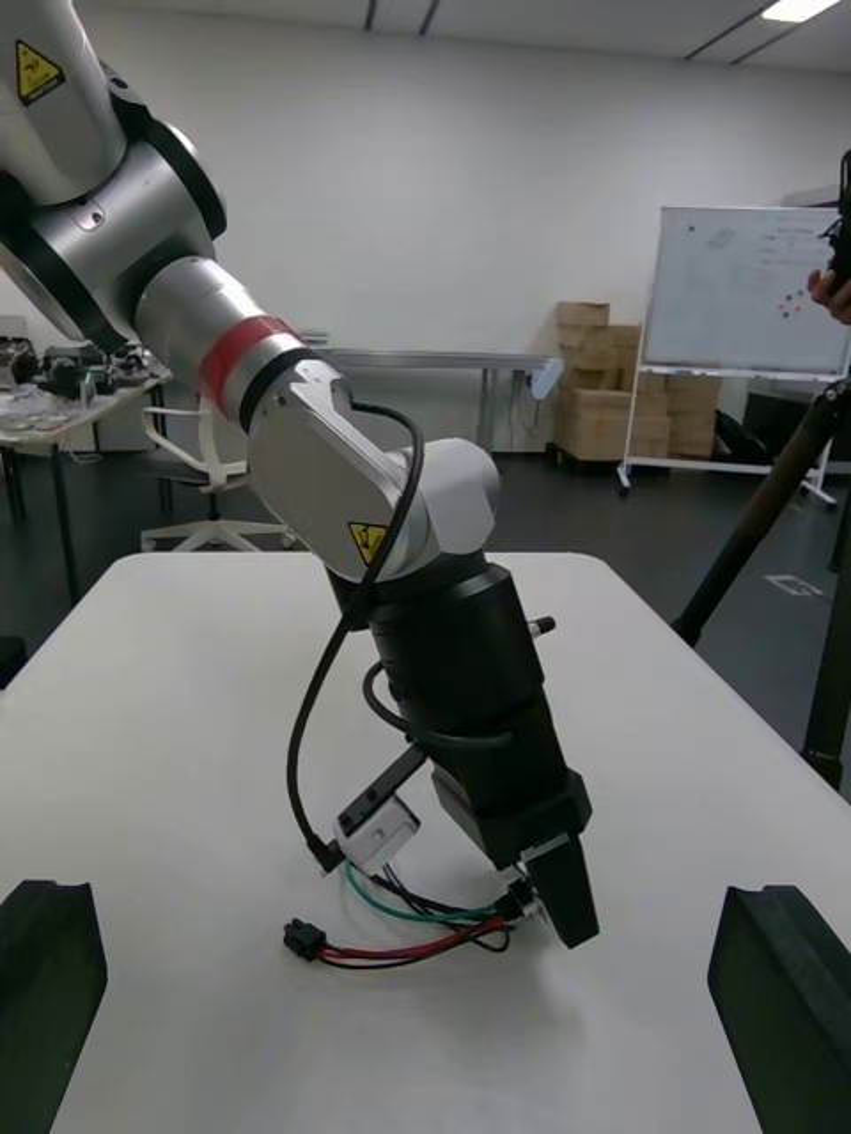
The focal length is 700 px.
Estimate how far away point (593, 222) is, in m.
4.749
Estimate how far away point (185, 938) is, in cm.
40.7
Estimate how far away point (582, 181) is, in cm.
465.6
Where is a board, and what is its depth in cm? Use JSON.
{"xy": [713, 289], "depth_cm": 412.5}
